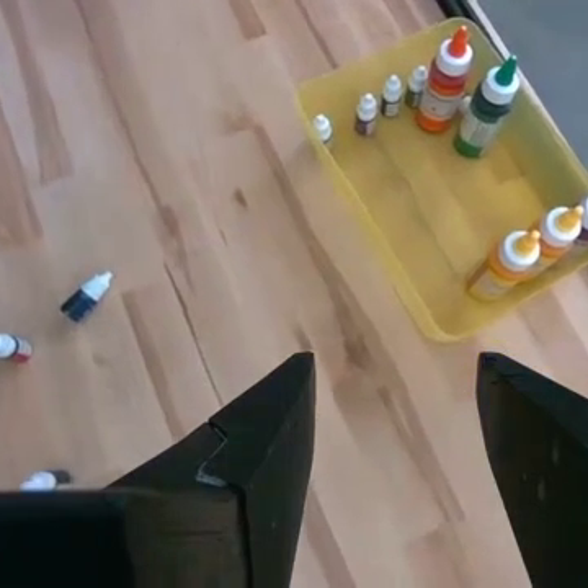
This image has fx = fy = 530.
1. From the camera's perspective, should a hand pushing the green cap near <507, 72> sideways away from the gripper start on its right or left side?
left
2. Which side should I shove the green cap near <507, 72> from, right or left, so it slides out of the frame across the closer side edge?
left
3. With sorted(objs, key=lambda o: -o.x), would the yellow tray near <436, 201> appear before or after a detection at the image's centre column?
before
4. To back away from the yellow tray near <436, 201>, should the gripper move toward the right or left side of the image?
left
